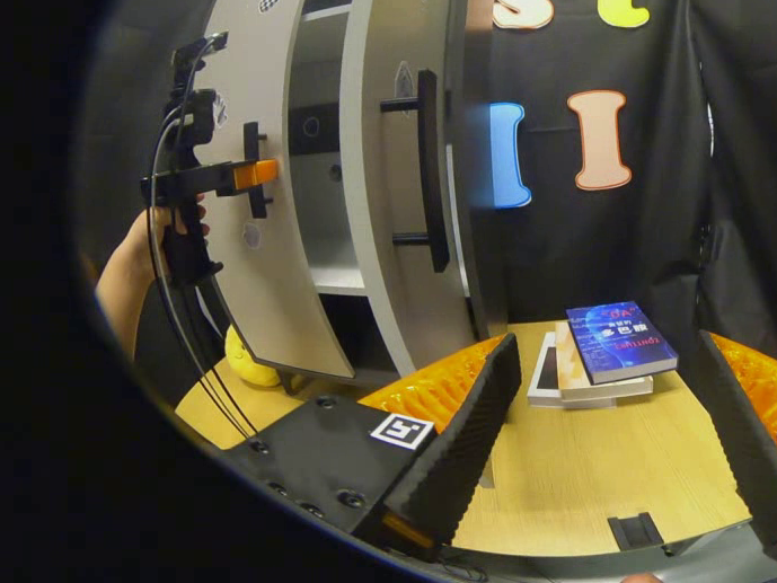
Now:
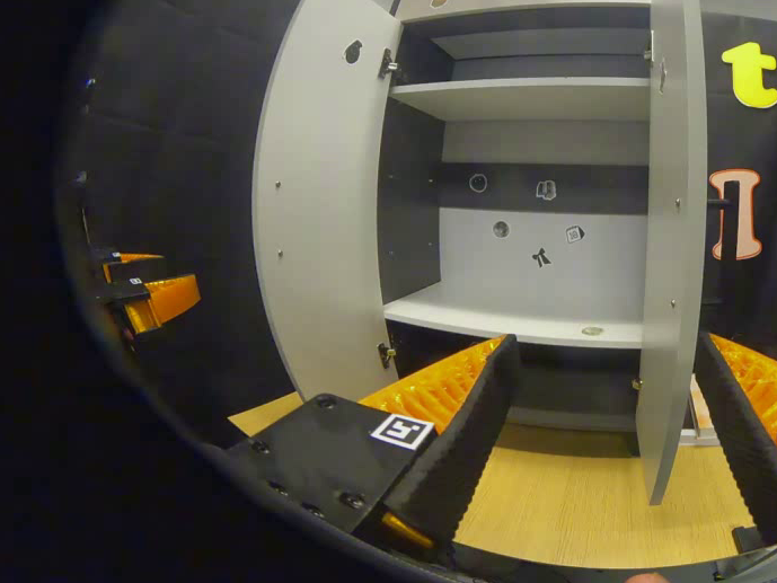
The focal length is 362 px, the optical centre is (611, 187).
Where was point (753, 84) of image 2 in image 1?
[621, 3]
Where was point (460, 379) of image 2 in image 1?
on the gripper
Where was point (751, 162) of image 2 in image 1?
[615, 84]
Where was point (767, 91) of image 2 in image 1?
[636, 11]
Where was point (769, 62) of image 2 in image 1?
out of view
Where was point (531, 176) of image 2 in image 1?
hidden
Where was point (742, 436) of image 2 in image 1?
on the gripper
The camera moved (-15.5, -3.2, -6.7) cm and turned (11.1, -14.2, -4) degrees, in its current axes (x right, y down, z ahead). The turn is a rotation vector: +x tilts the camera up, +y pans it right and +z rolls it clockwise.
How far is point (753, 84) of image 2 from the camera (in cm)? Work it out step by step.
Same point in image 1: (621, 3)
Lens distortion: too large to triangulate
Depth by eye ≈ 104.3 cm
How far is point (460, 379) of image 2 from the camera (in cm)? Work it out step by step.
Same point in image 1: it moves with the camera, so can't triangulate
Depth by eye ≈ 10.3 cm
